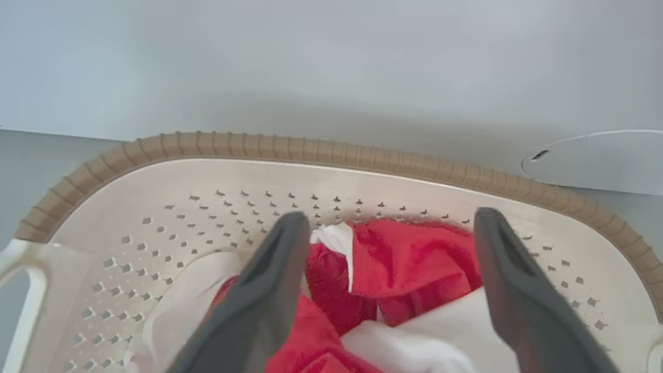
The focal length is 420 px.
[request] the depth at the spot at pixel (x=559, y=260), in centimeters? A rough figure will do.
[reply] 20 cm
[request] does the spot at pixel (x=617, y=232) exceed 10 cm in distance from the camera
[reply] yes
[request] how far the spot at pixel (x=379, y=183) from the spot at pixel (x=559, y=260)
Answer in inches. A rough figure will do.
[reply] 4 in
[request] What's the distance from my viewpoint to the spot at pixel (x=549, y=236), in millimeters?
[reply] 204 mm
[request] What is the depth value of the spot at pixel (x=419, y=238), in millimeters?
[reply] 225 mm
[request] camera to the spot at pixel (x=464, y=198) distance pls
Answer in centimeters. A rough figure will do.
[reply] 21 cm
